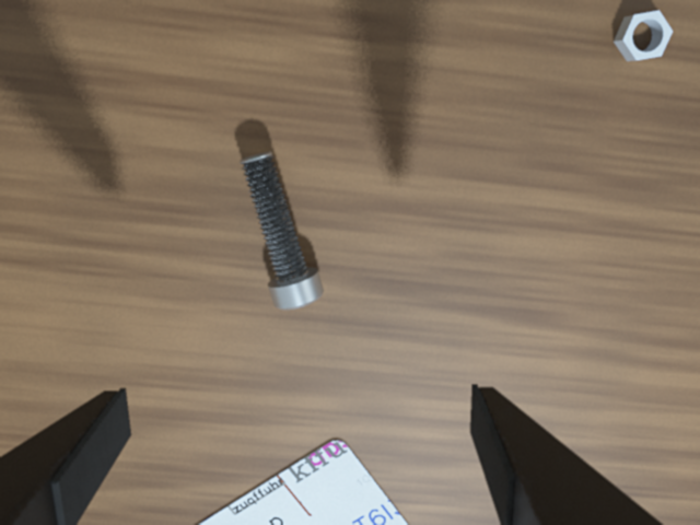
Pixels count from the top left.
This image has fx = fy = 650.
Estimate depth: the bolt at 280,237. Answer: 147 mm.
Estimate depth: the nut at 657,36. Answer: 146 mm.
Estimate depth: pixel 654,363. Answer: 170 mm.
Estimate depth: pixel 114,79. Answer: 146 mm.
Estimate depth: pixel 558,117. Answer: 152 mm.
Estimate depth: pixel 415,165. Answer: 154 mm.
